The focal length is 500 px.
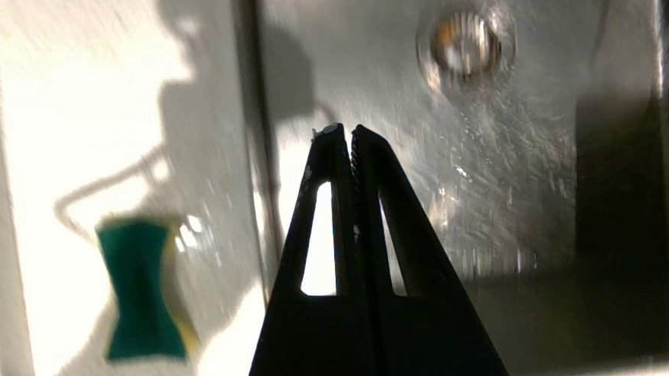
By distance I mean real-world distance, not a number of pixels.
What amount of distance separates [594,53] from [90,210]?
0.566 meters

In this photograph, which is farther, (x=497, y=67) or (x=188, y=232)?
(x=497, y=67)

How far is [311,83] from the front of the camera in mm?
554

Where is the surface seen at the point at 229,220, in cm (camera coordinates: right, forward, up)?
(-6.9, 31.9, -2.1)

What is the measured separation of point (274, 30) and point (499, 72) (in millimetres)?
263

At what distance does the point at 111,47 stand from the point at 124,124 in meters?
0.050

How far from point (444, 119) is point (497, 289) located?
0.195 meters

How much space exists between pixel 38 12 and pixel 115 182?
117 mm

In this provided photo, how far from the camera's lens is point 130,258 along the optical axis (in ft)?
1.006

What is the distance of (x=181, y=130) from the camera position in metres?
0.310

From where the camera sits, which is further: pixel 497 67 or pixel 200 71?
pixel 497 67

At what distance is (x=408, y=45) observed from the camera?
561 mm

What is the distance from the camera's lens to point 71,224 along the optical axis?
300mm

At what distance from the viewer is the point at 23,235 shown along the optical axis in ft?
0.968

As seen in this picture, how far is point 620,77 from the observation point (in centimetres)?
58.8

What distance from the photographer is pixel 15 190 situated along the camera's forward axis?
0.960ft

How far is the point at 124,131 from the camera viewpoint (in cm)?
30.3

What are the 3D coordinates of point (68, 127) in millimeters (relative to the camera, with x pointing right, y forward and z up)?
(-166, 297, 38)

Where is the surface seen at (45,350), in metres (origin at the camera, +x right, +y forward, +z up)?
(-0.181, 0.301, -0.101)

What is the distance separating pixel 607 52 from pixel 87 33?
560 mm

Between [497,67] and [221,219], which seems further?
[497,67]
